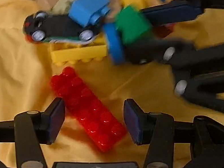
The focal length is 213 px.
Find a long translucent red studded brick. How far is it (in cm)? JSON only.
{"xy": [87, 108], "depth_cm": 15.7}
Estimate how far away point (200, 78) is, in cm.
11.1
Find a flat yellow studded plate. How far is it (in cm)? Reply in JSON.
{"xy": [77, 53], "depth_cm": 18.6}
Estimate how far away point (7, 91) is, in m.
0.17
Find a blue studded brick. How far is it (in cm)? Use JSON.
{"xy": [90, 8], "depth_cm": 17.4}
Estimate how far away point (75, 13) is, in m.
0.18
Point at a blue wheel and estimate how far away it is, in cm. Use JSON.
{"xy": [114, 42], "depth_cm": 17.6}
